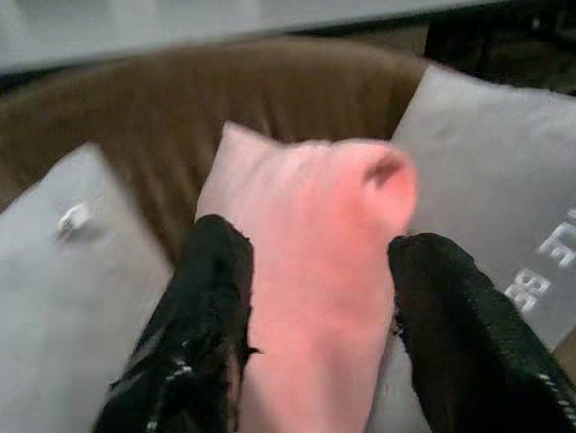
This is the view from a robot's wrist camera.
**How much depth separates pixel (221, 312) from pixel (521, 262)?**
0.227m

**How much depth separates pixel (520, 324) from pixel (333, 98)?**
0.418m

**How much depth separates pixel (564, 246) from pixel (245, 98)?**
0.196m

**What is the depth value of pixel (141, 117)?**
0.454m

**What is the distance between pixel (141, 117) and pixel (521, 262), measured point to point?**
0.408m

